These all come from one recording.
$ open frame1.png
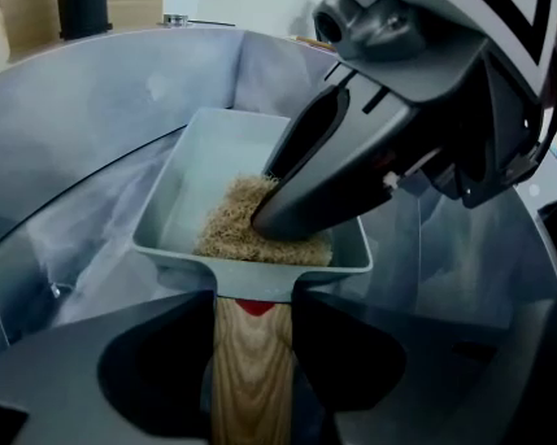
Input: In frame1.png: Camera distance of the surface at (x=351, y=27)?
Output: About 57 millimeters
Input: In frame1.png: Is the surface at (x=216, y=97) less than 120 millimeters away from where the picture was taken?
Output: No
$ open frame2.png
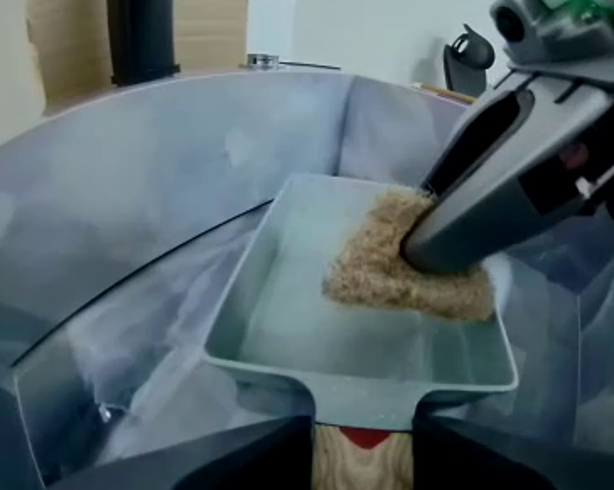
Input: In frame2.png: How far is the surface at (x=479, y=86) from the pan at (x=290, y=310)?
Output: About 1512 millimeters
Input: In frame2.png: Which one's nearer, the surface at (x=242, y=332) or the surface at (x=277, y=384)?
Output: The surface at (x=277, y=384)
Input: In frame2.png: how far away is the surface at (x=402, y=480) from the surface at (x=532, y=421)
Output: About 115 millimeters
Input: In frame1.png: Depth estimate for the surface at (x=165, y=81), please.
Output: About 161 millimeters
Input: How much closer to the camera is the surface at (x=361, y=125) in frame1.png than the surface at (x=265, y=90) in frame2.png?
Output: 149 millimeters
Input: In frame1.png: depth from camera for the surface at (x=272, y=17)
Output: About 645 millimeters
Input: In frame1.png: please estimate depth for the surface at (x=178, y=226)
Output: About 150 millimeters
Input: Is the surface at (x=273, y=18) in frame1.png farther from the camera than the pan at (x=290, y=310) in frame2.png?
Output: Yes
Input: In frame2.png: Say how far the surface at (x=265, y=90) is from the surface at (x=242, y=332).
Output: About 199 millimeters
